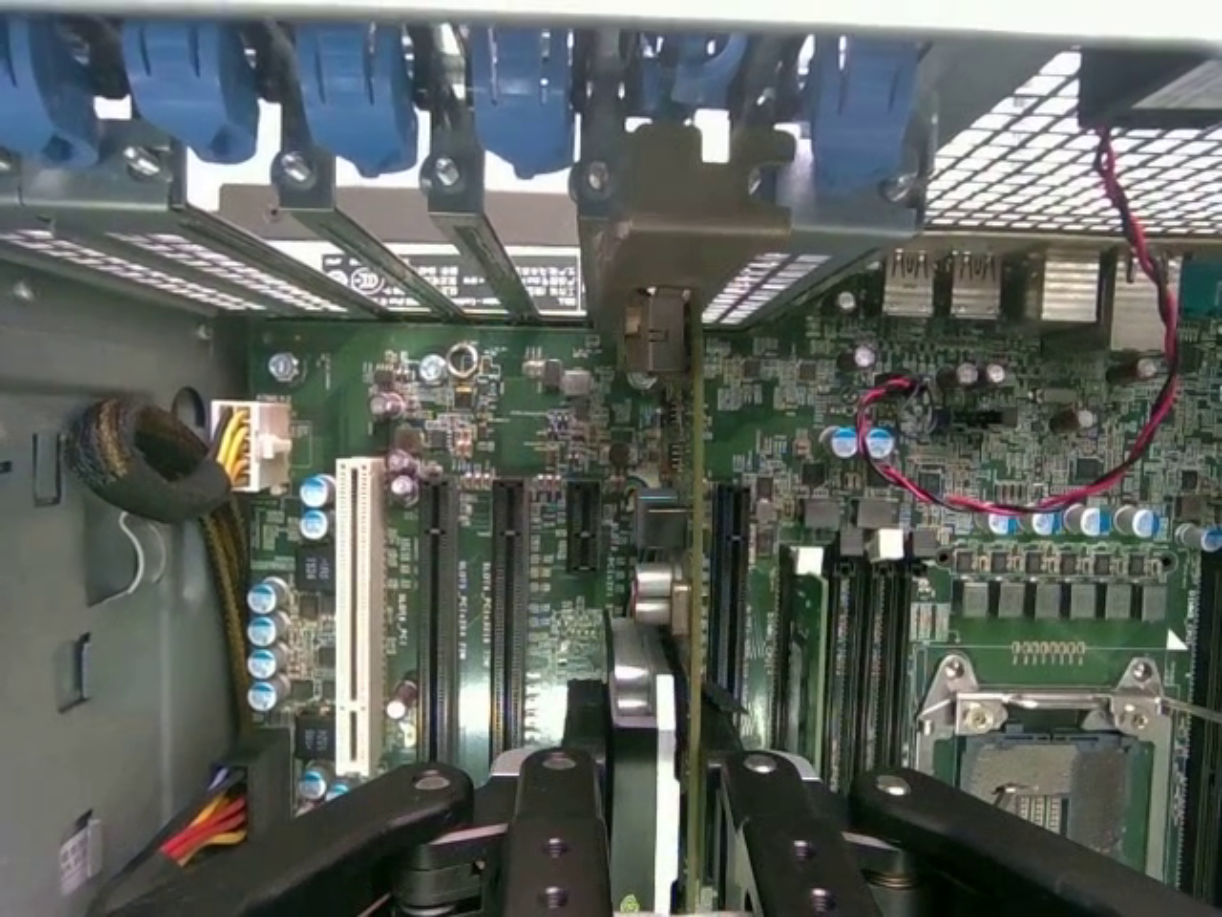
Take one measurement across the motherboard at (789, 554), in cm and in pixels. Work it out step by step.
Physical size ≈ 27.5 cm
Endpoints: (252, 507), (1200, 591)
Apparent size = √((1200 − 252)² + (591 − 507)²) = 952 px
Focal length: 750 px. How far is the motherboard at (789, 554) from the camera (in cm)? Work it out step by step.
Depth = focal length × physical size / apparent size = 750 × 27.5 / 952 = 21.7 cm
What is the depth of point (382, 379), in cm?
21.0
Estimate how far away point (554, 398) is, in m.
0.21
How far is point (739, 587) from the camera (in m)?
0.21
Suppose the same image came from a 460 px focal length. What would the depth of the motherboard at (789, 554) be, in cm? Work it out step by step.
Depth = focal length × physical size / apparent size = 460 × 27.5 / 952 = 13.3 cm
